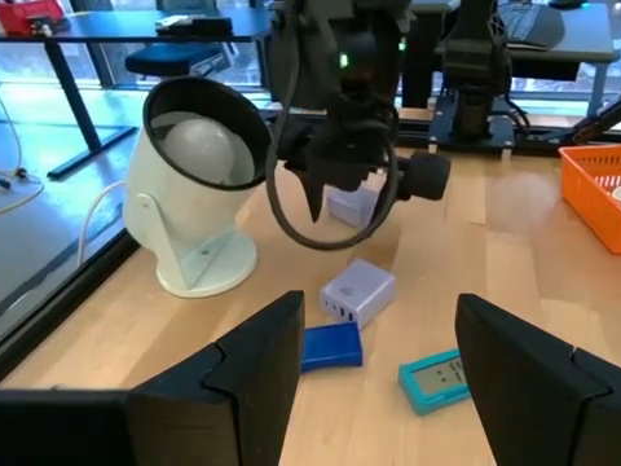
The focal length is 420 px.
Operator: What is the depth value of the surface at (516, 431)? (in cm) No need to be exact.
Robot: The depth is 7 cm.
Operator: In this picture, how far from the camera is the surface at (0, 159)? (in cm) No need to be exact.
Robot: 289 cm.
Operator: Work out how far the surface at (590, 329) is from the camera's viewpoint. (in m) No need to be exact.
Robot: It's about 0.34 m away.
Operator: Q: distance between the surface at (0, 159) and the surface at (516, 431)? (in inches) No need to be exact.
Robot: 139 in or so.
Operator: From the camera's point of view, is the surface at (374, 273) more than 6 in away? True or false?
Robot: true
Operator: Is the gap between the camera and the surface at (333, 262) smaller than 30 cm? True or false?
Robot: false
